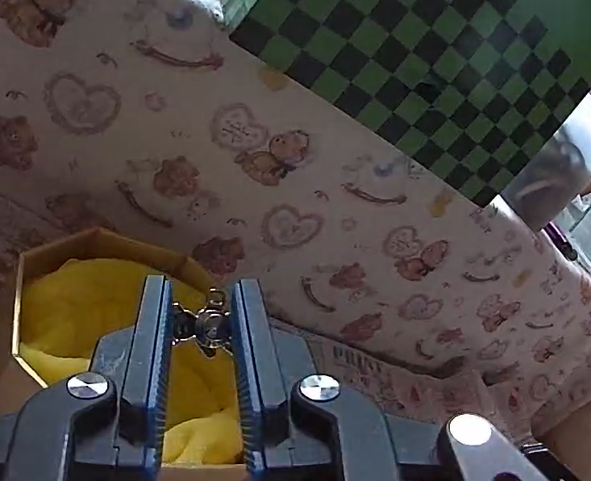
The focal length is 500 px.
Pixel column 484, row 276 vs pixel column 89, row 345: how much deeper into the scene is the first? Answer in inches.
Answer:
About 7 inches.
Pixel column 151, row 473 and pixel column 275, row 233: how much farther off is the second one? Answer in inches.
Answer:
About 8 inches.
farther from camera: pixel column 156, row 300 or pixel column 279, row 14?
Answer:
Pixel column 279, row 14.
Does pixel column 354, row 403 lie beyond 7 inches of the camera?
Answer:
Nope.
